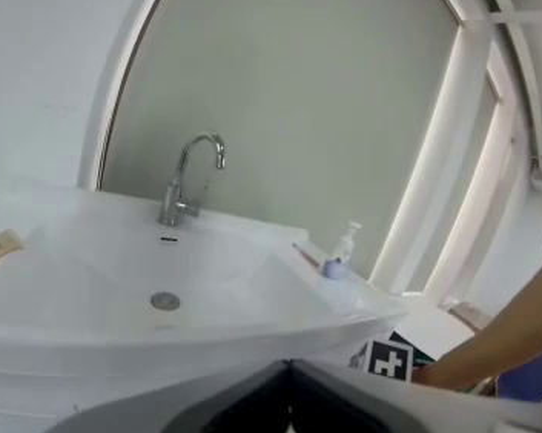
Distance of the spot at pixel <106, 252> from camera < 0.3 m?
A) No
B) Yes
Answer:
A
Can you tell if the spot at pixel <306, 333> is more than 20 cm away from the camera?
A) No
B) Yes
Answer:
B
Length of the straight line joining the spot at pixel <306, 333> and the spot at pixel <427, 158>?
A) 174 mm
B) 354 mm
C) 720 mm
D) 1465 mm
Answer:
D
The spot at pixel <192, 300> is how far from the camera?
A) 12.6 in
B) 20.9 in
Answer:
B
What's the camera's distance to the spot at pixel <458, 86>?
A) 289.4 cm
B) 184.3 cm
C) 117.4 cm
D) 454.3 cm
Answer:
C
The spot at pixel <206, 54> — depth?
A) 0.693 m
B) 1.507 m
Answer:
A
